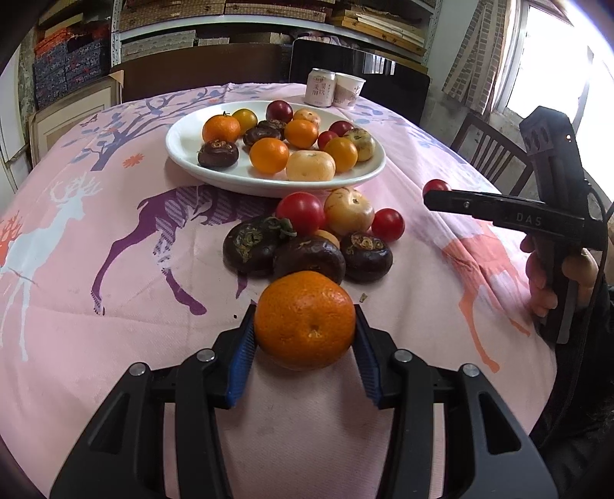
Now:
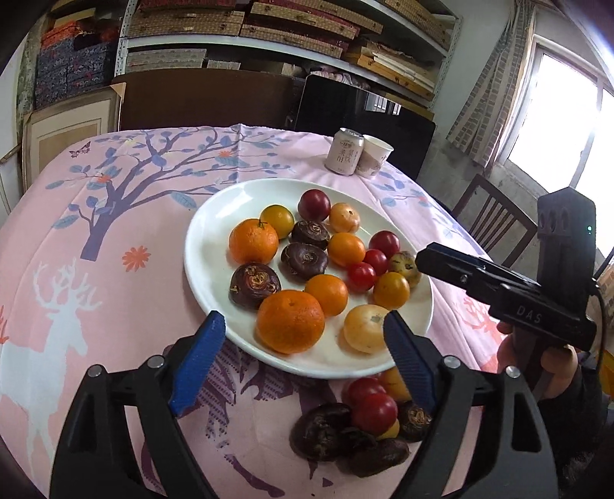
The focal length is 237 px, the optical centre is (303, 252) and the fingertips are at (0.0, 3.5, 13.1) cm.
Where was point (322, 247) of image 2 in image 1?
[278, 130]
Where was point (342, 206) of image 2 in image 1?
[303, 111]
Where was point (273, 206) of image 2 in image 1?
[239, 110]
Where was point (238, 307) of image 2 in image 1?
[203, 163]
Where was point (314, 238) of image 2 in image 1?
[273, 127]
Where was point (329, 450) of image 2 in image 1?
[256, 256]
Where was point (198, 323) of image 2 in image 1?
[173, 184]
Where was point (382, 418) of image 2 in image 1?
[302, 211]
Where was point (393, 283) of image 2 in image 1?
[339, 144]
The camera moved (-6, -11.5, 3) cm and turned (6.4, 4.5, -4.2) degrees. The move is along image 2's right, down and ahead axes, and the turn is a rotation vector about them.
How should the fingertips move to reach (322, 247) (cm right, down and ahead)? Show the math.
Match in image 1: (278, 130)
Lens distortion: too large to triangulate
Depth ≈ 24.8 cm
Right of the camera = (x − centre x) × depth / focal length = (322 − 303) × 24.8 / 237 = 2.0 cm
Down from the camera = (y − centre y) × depth / focal length = (247 − 252) × 24.8 / 237 = -0.5 cm
From the fingertips = (right, down, depth) − fingertips = (2.0, -0.5, 24.8) − (0.0, 3.5, 13.1) = (2.0, -4.0, 11.7) cm
Would closing now pinch that exact spot? no
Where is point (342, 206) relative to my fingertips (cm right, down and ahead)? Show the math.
Match in image 1: (303, 111)
Lens distortion: too large to triangulate
Depth ≈ 28.9 cm
Right of the camera ≈ 4.8 cm
Down from the camera ≈ -5.8 cm
From the fingertips = (right, down, depth) − fingertips = (4.8, -5.8, 28.9) − (0.0, 3.5, 13.1) = (4.8, -9.3, 15.8) cm
Would closing now pinch that exact spot? no
